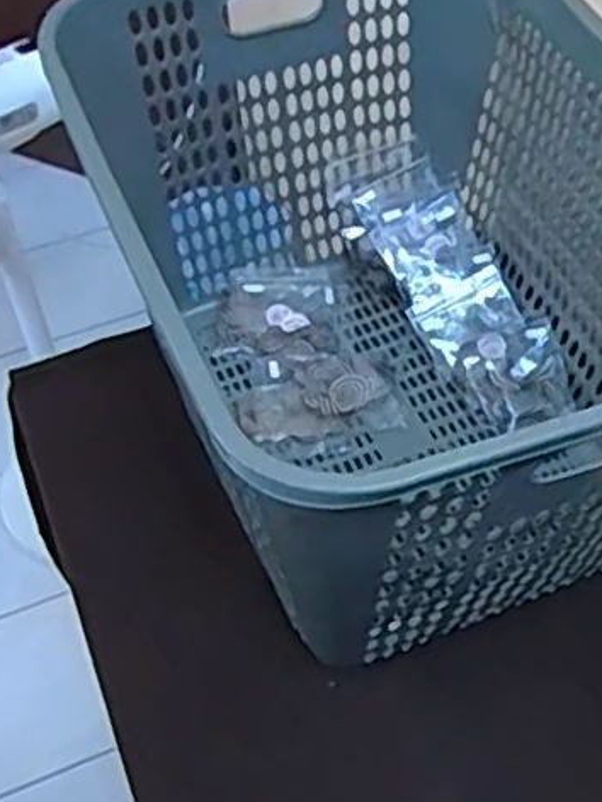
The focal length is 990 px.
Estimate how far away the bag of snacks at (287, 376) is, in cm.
99.5
